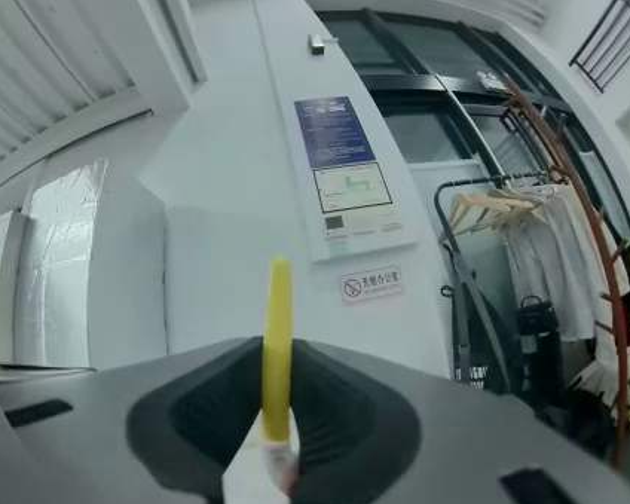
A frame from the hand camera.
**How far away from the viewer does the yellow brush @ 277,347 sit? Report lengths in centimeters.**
10.3 centimeters

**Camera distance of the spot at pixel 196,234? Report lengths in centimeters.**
85.7 centimeters

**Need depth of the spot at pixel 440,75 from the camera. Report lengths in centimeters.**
184.2 centimeters

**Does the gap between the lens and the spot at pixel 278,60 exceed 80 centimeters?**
yes

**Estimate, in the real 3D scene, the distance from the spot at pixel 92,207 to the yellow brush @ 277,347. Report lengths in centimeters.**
71.0 centimeters

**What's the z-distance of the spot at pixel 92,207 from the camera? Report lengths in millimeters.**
443 millimeters

